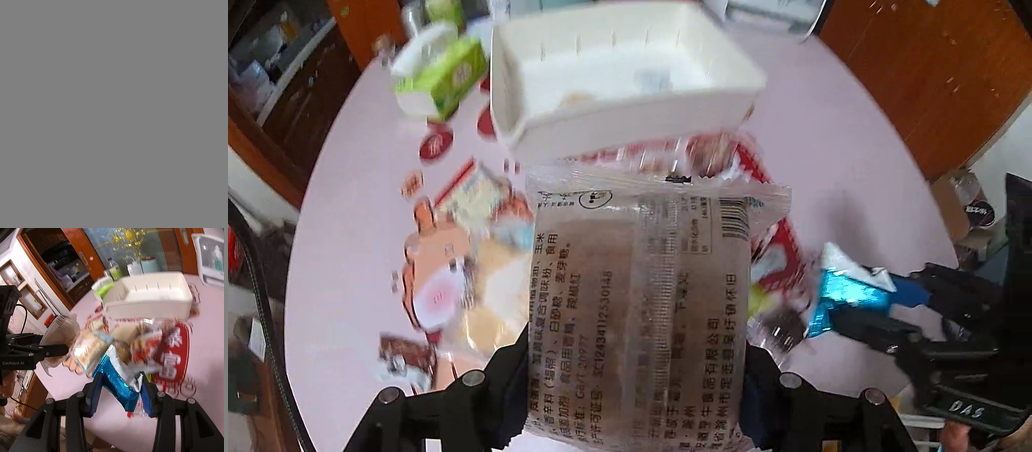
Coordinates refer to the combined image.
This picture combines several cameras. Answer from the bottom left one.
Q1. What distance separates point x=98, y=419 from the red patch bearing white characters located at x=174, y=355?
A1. 26.1 cm.

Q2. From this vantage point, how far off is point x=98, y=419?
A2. 21.5 cm.

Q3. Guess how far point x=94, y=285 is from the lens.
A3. 51.7 cm.

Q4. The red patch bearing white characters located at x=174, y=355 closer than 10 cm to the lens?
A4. No.

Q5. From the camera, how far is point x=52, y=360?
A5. 14.8 cm.

